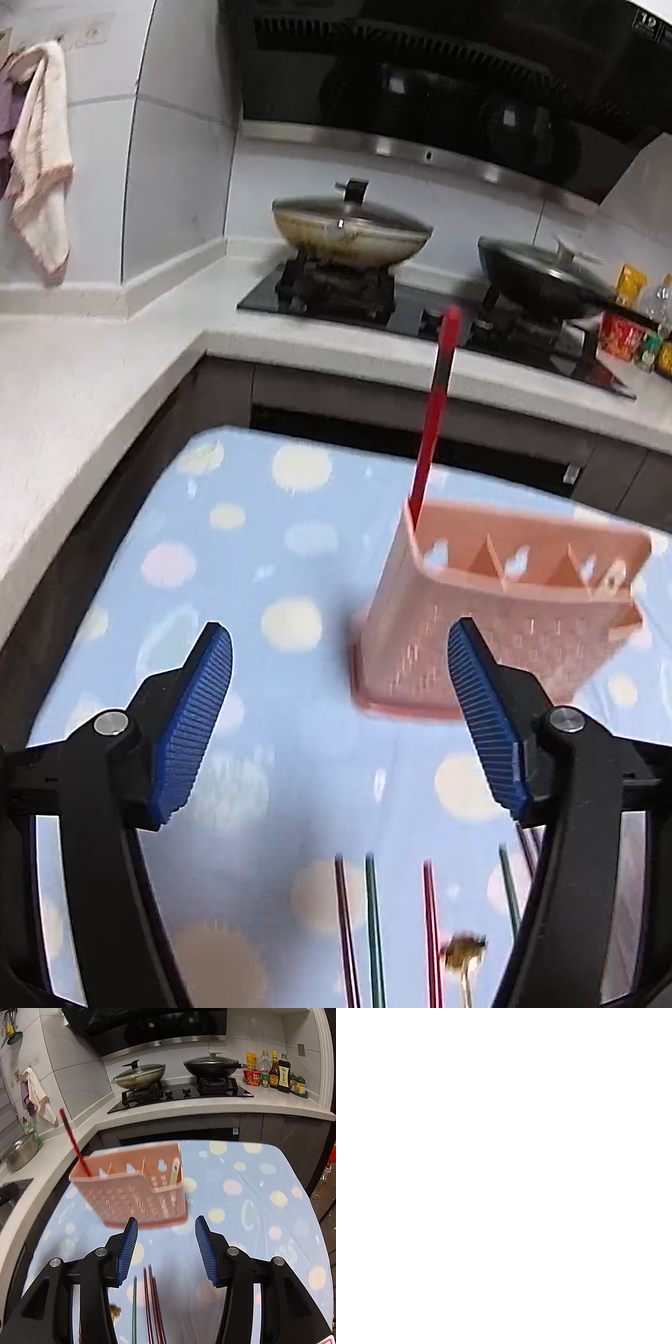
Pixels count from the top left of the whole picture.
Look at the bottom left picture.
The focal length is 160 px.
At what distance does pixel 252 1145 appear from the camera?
0.427 m

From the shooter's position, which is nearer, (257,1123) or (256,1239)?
(256,1239)

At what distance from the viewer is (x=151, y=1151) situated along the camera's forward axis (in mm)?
260

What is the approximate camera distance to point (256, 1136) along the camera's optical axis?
0.678 meters

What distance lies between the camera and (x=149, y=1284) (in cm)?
21.9

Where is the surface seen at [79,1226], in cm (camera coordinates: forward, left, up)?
(32.4, 20.9, -11.9)

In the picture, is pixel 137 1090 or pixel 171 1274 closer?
pixel 171 1274

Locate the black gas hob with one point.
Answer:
(181,1091)

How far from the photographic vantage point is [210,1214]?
0.303m

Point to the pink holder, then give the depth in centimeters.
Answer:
(134,1185), 22.6 centimeters

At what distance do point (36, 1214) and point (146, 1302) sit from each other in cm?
40.2

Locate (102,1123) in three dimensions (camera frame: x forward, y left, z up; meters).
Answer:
(0.692, 0.308, 0.253)

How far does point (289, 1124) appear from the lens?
59.1cm

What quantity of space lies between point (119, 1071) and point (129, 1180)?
1176mm

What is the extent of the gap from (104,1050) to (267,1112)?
1.093 m

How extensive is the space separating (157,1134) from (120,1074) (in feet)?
1.529

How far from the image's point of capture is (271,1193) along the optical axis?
1.012 ft

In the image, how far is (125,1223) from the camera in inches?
11.83

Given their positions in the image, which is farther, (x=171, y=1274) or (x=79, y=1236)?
(x=79, y=1236)
